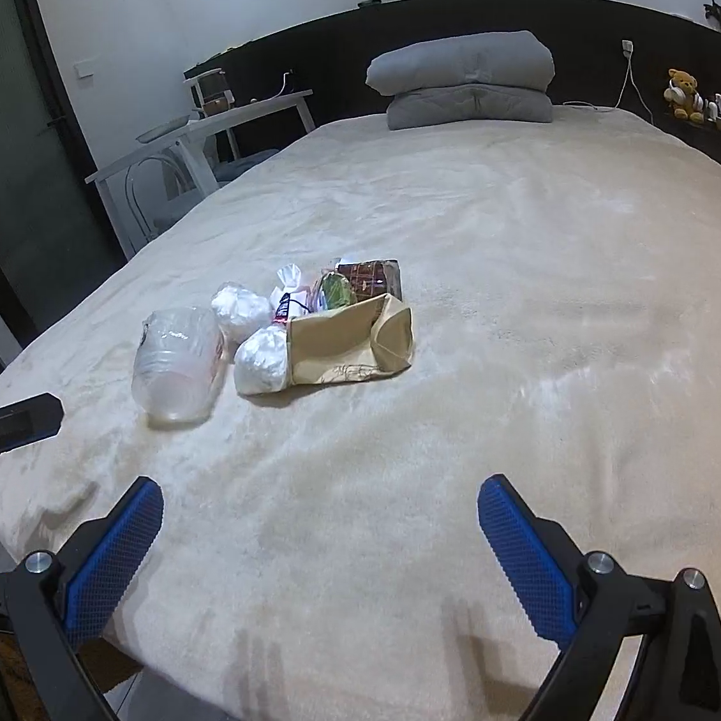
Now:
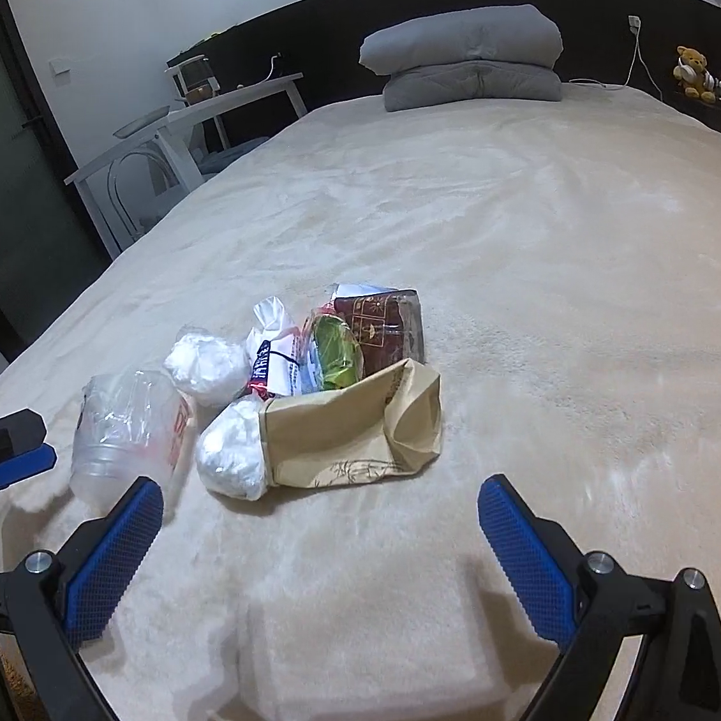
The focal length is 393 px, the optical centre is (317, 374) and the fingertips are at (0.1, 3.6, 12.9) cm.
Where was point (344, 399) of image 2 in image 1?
[344, 315]
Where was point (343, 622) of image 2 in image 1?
[341, 464]
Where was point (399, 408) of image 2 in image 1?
[380, 322]
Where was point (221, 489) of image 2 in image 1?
[251, 387]
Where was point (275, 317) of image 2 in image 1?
[293, 278]
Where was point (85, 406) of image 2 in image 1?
[148, 329]
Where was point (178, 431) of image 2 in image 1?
[217, 356]
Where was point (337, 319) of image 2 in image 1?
[339, 275]
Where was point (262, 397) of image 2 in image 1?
[283, 328]
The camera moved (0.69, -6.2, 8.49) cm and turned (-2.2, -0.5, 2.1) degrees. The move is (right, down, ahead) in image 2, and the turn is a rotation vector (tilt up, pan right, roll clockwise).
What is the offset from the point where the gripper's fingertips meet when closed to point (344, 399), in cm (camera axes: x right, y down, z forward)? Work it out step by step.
Same point in image 1: (344, 315)
Lens distortion: small
With the camera's turn undone = (344, 315) rotated by (2.2, 0.5, -2.1) degrees = (345, 298)
Disparity in y = 298 - 399 = -101 px
Pixels from centre = 298 - 374 = -76 px
Depth = (focal length * move down - pixels from centre * move ahead) / disparity = (393 * (-6.2) - (-76) * 8.49) / (-101) = (-2436.6 - (-645.24)) / (-101) = -1791.36 / (-101) = 17.7 cm
Right of the camera = (x - centre x) * depth / focal length = (344 - 317) * 17.7 / 393 = 1.2 cm
Down from the camera = (y - centre y) * depth / focal length = (399 - 374) * 17.7 / 393 = 1.1 cm
From the fingertips = (right, down, depth) - fingertips = (1.2, 1.1, 17.7) - (0.1, 3.6, 12.9) = (1.1, -2.5, 4.8) cm
Would the fingertips close on that exact spot? no
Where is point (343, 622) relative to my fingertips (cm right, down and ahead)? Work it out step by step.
Same point in image 1: (341, 464)
Lens distortion: too large to triangulate
Estimated depth: about 14.4 cm
Right of the camera: about 1.1 cm
Down from the camera: about 10.7 cm
From the fingertips = (right, down, depth) - fingertips = (1.1, 10.7, 14.4) - (0.1, 3.6, 12.9) = (1.0, 7.1, 1.5) cm
Would the fingertips close on that exact spot? no
